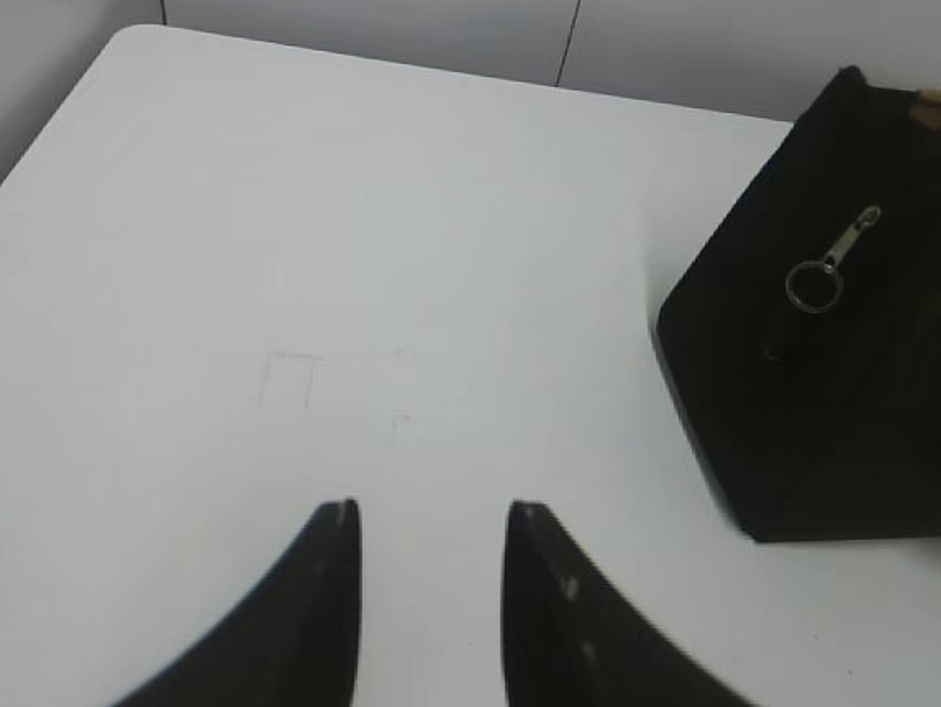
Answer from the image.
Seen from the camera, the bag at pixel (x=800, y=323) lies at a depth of 39 cm.
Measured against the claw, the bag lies right.
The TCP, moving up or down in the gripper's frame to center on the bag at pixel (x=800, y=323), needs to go 5 cm down.
